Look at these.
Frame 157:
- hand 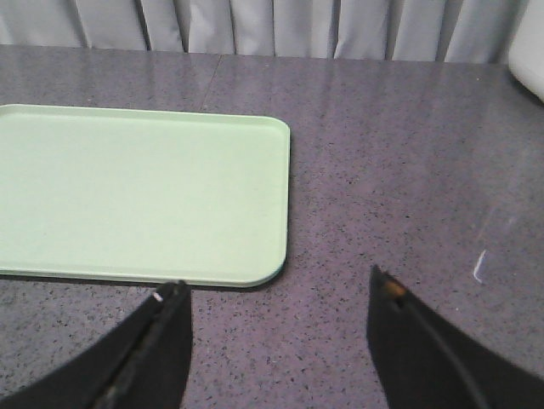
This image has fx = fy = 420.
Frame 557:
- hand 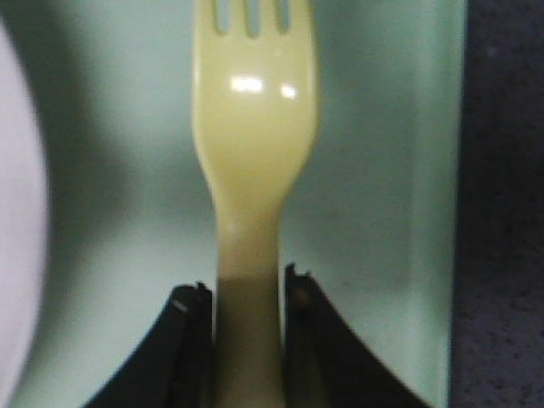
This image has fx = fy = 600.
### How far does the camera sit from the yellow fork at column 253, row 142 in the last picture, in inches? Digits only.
4.5

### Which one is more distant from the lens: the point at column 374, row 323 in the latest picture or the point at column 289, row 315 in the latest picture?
point at column 374, row 323 in the latest picture

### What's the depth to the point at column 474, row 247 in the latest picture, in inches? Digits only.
7.4

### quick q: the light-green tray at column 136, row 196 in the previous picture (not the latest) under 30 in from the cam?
Yep.

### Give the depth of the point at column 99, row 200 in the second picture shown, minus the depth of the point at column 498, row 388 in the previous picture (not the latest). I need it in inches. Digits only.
4.5

